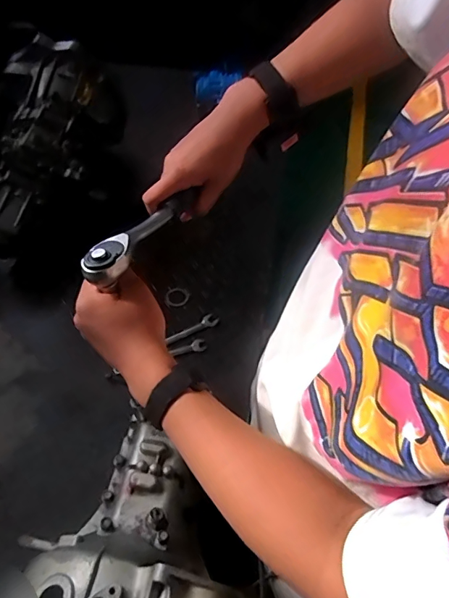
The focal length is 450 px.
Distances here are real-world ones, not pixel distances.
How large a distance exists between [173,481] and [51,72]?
3.094 ft

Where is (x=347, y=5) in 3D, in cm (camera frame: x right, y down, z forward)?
(12.6, -30.3, 48.0)

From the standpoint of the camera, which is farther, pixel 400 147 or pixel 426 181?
pixel 400 147

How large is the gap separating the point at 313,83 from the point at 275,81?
4.1cm

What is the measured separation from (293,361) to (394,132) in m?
0.216

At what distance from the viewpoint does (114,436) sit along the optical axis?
0.790 metres

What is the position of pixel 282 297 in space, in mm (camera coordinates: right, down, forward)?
(125, -4, 1012)

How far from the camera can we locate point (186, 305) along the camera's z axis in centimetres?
100.3

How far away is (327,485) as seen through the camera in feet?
1.184

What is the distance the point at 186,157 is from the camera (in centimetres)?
51.0

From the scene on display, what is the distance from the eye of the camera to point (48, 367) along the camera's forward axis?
854 millimetres

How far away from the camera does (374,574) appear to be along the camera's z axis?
27.5cm

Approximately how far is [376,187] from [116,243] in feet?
0.789

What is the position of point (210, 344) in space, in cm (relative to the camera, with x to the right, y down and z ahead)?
(-3.1, 9.2, 92.2)

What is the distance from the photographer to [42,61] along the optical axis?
40.39 inches

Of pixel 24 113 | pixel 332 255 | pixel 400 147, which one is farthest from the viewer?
pixel 24 113

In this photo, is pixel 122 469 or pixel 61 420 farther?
pixel 61 420

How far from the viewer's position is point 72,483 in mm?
732

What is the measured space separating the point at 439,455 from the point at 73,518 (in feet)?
2.066

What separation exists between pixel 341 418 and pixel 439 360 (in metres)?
0.120

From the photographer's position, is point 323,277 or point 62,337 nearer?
point 323,277

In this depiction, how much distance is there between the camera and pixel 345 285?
0.379m

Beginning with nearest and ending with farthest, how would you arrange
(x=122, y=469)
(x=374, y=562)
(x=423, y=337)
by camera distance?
(x=423, y=337) < (x=374, y=562) < (x=122, y=469)
